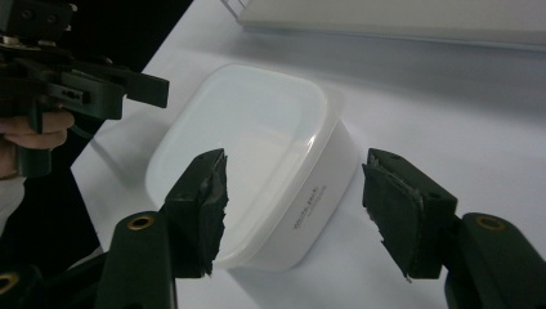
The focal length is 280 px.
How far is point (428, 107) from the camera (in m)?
0.177
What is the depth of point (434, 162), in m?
0.162
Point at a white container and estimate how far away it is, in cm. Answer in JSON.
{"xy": [258, 112], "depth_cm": 16.5}
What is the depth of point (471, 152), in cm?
15.3
